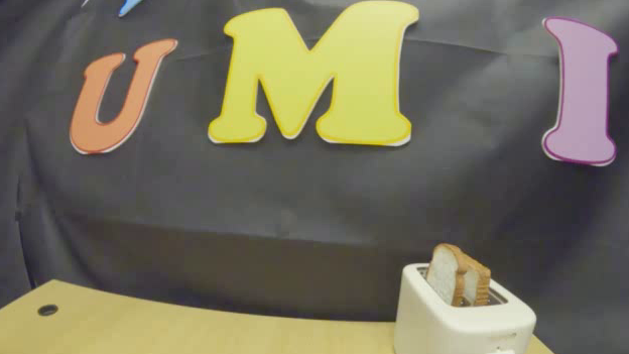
Input: How far is pixel (x=235, y=101) away from the toaster @ (x=461, y=338) in mm?
Output: 556 millimetres
Input: Compute the norm of the vector from pixel (x=179, y=134) to pixel (x=413, y=297). Measure in mm.
Output: 539 millimetres
Input: Going by depth from the camera, is the toaster @ (x=461, y=338) the nearer one relative to pixel (x=565, y=192)? Reply YES or NO.
Output: YES
Input: Is pixel (x=536, y=143) less than 1000 millimetres from the camera? Reply YES or NO.
Output: YES
Input: Which is closer to the camera if you compare pixel (x=389, y=148) and pixel (x=235, y=101)?
Output: pixel (x=389, y=148)
